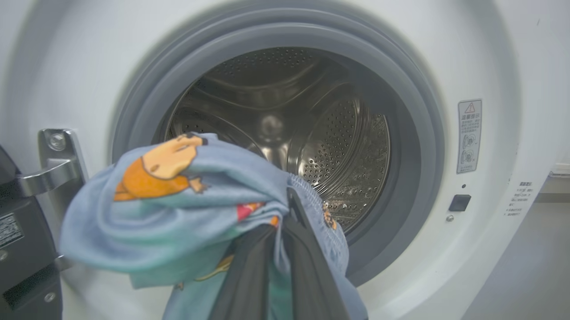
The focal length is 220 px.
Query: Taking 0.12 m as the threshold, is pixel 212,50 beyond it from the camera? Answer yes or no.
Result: yes
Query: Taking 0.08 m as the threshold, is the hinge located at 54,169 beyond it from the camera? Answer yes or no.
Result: yes
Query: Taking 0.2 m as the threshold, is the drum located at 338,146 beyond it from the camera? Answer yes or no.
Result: yes
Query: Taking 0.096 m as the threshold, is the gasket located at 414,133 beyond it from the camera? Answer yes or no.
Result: yes
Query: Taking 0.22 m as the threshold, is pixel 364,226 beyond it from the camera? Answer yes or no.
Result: yes
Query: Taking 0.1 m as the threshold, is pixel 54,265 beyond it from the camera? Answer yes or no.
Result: yes
